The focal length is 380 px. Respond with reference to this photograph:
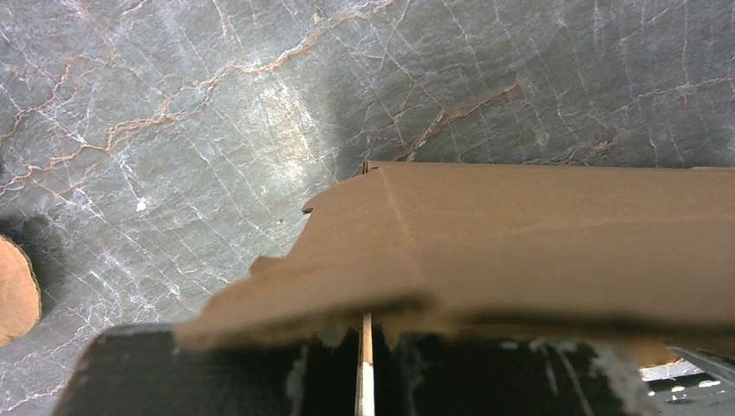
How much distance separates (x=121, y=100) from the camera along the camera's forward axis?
0.139 meters

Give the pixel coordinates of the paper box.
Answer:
[555, 234]

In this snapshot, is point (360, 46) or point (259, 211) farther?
point (259, 211)

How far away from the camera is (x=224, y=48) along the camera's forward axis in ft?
0.434

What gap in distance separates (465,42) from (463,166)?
1.79 inches

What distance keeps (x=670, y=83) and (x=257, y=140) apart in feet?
0.519

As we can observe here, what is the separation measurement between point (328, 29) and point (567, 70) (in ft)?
0.289

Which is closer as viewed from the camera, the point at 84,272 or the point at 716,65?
the point at 716,65

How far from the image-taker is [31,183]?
0.151m

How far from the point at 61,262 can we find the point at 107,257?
0.022m

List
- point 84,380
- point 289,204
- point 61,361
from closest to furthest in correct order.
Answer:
1. point 84,380
2. point 289,204
3. point 61,361

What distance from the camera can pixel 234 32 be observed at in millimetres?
130

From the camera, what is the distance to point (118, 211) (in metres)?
0.157

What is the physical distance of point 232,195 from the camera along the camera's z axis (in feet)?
0.509

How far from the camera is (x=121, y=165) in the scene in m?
0.149

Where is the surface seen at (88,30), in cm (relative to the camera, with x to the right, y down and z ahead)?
(-9.9, -6.2, 12.9)

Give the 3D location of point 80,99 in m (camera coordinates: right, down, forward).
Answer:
(-0.110, -0.041, 0.138)

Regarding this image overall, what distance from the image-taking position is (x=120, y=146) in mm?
146
